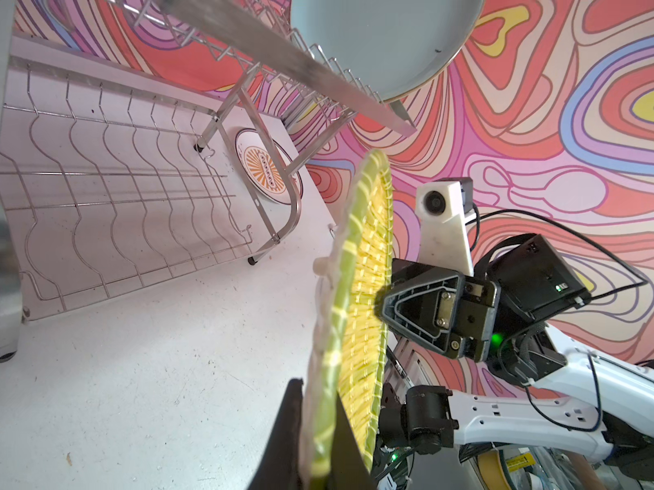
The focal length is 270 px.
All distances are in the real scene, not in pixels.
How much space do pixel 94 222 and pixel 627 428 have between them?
711mm

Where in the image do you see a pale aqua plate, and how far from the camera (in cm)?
(381, 41), 29.8 cm

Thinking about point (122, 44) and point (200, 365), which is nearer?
point (200, 365)

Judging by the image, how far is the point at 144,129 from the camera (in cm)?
43.3

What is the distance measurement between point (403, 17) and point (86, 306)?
1.446 feet

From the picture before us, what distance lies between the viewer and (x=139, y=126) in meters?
0.419

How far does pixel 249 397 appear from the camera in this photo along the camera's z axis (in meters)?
0.375

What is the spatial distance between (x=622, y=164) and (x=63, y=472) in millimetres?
910

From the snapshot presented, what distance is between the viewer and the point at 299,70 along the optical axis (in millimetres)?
117

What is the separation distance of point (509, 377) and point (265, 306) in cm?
34.4

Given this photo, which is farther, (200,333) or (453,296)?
(200,333)

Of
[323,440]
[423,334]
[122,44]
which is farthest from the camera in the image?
[122,44]

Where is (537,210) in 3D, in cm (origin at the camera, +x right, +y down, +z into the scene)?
(45.7, -7.1, 62.9)

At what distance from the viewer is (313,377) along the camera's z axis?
0.228 ft

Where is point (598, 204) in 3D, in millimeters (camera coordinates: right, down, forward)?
(538, -75, 582)

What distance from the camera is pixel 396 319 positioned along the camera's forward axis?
0.215 m

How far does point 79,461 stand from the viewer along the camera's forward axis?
9.07 inches

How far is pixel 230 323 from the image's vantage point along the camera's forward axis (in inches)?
15.81
